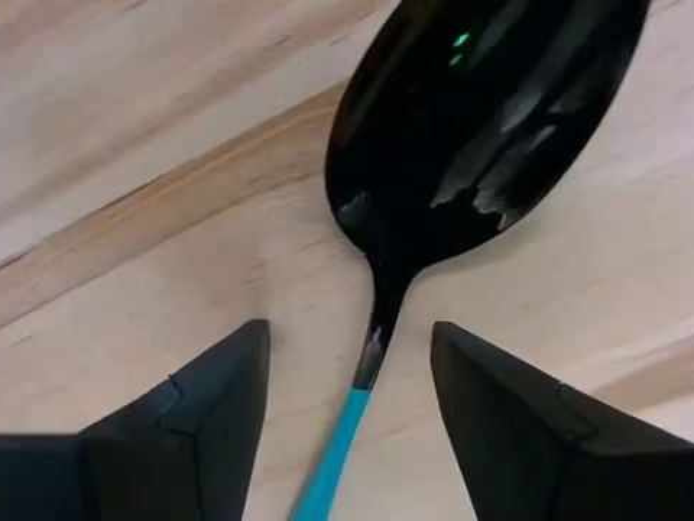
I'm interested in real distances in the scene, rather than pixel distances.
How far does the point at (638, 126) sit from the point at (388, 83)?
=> 1.9in
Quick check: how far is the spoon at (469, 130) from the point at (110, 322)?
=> 3.2in
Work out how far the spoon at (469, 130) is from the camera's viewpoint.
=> 3.2in
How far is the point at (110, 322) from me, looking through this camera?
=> 3.8in
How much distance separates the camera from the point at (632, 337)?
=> 4.6in
